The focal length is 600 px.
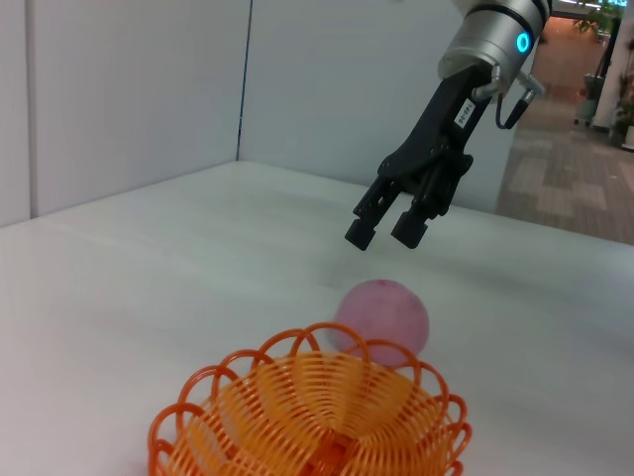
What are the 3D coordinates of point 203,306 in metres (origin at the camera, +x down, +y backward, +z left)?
(0.046, -0.421, 0.074)

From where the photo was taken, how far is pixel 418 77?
737mm

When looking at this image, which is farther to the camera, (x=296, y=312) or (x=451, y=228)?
(x=451, y=228)

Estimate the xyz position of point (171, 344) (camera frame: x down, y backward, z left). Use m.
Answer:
(0.064, -0.371, 0.085)

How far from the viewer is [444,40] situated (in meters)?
0.716

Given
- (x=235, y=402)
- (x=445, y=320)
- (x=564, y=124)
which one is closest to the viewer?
(x=235, y=402)

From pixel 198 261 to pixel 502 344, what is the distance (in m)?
0.244

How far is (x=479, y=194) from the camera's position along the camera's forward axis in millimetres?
759

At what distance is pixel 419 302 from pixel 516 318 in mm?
133

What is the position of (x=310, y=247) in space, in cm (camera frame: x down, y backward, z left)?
(0.6, -56.3, 0.0)

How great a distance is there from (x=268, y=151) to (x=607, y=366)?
525 mm

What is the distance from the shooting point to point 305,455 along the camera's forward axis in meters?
0.274

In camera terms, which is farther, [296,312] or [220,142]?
[220,142]

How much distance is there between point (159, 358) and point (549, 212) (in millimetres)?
2093

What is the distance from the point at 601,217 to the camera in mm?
2231

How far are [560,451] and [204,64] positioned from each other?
0.563 m

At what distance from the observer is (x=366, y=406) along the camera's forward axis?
0.294 metres

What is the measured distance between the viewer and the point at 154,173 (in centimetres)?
67.4

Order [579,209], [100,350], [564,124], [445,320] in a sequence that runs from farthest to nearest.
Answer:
[564,124]
[579,209]
[445,320]
[100,350]

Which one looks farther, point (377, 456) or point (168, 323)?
point (168, 323)

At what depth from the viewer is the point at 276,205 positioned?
2.197 feet

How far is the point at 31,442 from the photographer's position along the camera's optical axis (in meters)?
0.278

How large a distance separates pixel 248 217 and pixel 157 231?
0.106 m
